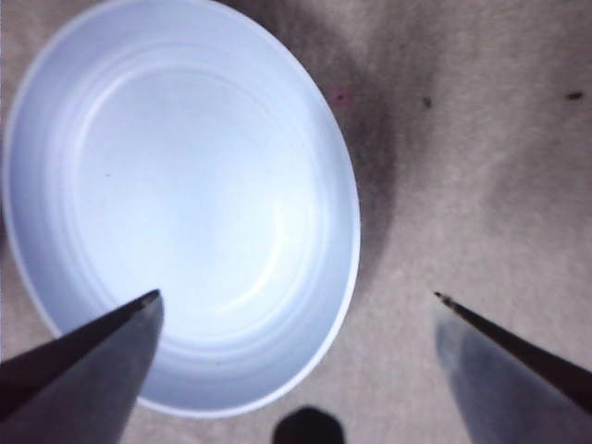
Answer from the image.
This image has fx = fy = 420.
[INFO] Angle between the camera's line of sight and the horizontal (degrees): 67
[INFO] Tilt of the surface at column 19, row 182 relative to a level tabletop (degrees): 79
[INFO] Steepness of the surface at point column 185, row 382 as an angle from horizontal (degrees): 81
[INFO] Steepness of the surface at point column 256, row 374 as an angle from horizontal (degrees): 69
